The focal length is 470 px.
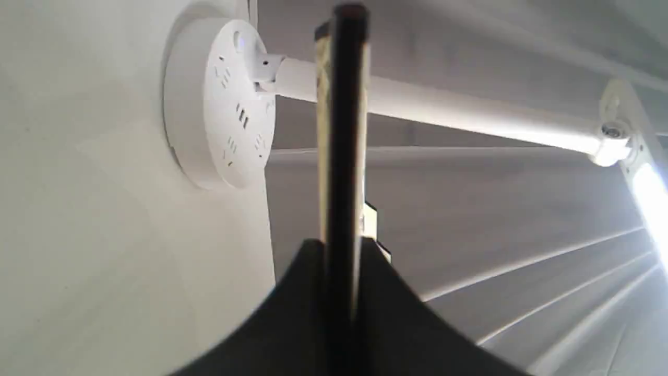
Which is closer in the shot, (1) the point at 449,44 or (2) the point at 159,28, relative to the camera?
(2) the point at 159,28

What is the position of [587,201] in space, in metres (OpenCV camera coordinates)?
(0.656, 0.105, 1.200)

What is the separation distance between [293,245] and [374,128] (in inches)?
16.77

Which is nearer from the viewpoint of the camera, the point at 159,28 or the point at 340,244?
the point at 340,244

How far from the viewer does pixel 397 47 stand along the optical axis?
3.807 feet

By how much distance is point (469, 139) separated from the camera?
3.914 feet

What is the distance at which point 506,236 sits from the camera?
1263 mm

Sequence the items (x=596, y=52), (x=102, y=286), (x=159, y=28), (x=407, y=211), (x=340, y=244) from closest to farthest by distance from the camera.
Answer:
(x=340, y=244) → (x=102, y=286) → (x=159, y=28) → (x=596, y=52) → (x=407, y=211)

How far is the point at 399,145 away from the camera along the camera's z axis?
4.024 ft

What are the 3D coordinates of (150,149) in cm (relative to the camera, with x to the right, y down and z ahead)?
(-12.2, -0.7, 32.2)

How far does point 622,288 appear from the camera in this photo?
1291mm

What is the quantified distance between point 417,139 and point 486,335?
0.648 metres

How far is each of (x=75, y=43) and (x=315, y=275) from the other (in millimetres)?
227

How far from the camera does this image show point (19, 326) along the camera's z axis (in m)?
0.222

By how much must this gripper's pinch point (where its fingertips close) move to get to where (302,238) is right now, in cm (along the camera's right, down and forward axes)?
(-7.6, 19.6, 124.0)

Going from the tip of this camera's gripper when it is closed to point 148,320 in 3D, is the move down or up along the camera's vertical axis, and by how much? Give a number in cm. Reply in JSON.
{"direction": "down", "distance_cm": 7.9}

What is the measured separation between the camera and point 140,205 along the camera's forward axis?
313 millimetres

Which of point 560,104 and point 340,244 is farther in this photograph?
point 560,104

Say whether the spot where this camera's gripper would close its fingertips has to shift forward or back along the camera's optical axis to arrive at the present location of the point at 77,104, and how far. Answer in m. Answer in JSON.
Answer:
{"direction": "forward", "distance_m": 0.137}

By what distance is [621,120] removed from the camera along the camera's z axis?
317mm

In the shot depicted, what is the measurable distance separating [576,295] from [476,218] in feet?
1.216

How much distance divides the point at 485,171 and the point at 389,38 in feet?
1.368

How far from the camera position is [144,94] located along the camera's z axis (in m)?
0.314

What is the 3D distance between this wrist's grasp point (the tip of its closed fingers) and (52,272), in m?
0.191

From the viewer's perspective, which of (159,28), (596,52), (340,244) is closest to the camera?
(340,244)

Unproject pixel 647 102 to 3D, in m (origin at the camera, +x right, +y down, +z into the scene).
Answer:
(0.765, -0.140, 1.136)

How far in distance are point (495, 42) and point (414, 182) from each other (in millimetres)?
401
